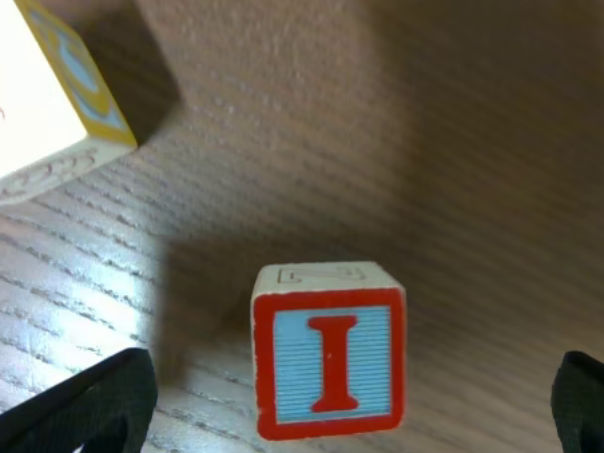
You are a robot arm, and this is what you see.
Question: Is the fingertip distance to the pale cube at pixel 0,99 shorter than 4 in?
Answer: Yep.

